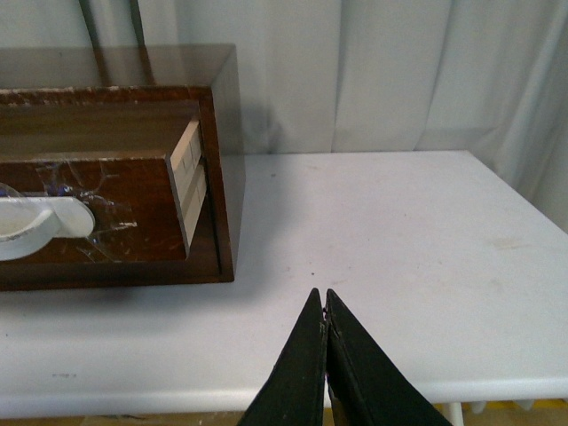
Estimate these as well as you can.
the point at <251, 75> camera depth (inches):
22.6
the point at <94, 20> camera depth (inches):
20.0
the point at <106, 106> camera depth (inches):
10.9
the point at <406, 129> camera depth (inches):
25.2
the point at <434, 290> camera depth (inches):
14.9
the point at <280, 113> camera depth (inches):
24.2
